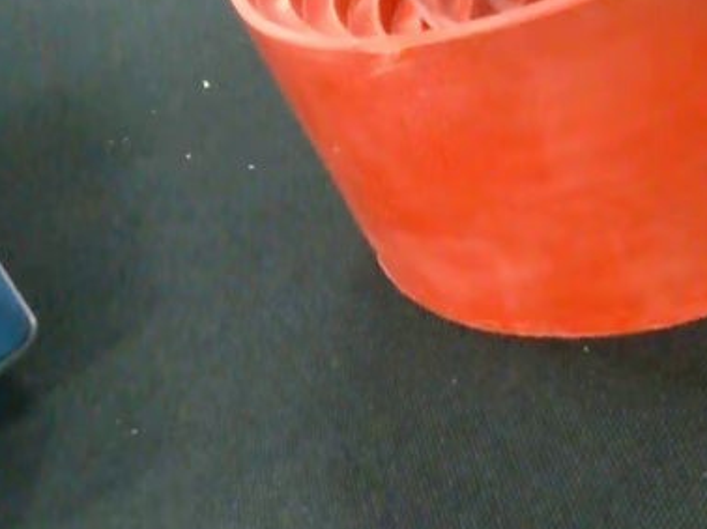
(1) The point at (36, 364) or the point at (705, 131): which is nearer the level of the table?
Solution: It's the point at (36, 364).
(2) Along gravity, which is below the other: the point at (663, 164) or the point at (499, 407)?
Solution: The point at (499, 407) is lower.
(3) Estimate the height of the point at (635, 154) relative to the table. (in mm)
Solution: Its height is 30 mm.
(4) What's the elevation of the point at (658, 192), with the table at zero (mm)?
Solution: It's 23 mm up.
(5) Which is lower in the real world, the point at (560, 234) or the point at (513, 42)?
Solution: It's the point at (560, 234).
